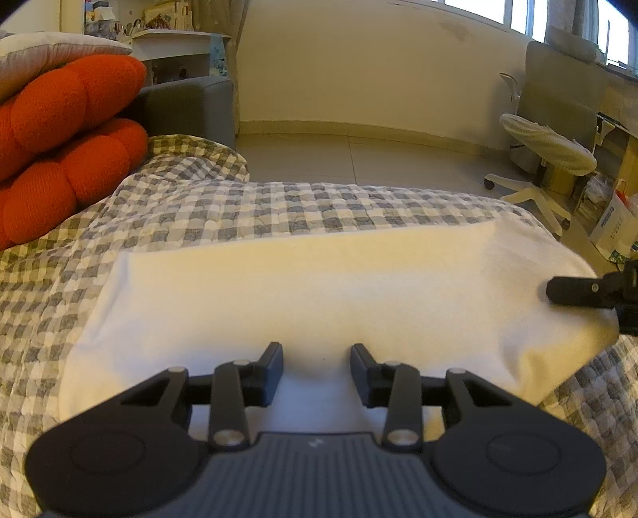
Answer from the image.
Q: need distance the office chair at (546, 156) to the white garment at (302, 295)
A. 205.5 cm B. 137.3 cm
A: B
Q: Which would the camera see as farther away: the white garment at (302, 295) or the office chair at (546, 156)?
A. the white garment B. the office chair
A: B
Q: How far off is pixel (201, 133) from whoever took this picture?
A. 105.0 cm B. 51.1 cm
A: B
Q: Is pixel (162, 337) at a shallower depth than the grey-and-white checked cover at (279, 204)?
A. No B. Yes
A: B
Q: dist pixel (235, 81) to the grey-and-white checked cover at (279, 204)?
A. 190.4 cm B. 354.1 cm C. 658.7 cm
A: A
